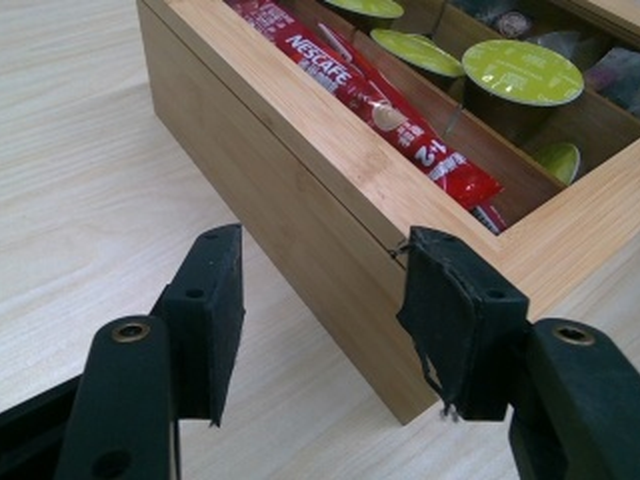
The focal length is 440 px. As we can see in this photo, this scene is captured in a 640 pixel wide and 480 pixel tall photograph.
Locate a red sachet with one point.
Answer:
[367, 95]

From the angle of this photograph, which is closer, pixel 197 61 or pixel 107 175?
pixel 197 61

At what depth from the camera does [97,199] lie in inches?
8.79

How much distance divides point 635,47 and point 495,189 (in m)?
0.15

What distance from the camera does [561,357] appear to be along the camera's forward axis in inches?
2.57

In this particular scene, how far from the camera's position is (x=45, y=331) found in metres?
0.18

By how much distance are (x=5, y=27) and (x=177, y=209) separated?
0.732ft

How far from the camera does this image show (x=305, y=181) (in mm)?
159

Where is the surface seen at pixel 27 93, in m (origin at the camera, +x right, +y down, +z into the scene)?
(-0.188, -0.094, 0.264)

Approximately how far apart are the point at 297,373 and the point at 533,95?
0.16 meters

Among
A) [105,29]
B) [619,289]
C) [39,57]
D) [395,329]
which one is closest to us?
[395,329]

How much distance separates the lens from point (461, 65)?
22.6 cm

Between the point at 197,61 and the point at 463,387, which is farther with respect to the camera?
the point at 197,61

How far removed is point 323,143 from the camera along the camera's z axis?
0.14m

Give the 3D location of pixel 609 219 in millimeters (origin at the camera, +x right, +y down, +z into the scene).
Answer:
(91, -7, 143)

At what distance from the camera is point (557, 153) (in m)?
0.22

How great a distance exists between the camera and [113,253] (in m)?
0.20

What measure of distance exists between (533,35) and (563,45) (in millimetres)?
38
